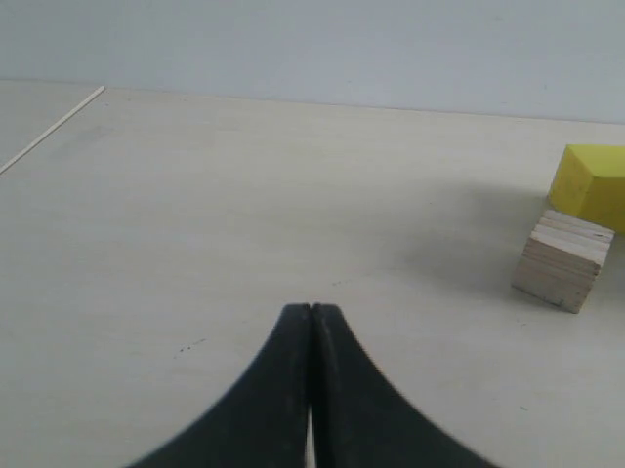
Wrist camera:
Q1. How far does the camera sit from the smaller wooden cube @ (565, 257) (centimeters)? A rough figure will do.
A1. 34 centimeters

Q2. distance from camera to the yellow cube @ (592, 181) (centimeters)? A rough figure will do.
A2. 41 centimeters

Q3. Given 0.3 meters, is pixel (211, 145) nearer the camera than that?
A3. No

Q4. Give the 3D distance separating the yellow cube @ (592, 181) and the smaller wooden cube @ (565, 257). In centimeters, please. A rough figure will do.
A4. 11 centimeters

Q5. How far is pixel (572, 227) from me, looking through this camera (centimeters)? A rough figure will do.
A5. 37 centimeters

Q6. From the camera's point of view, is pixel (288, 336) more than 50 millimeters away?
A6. Yes

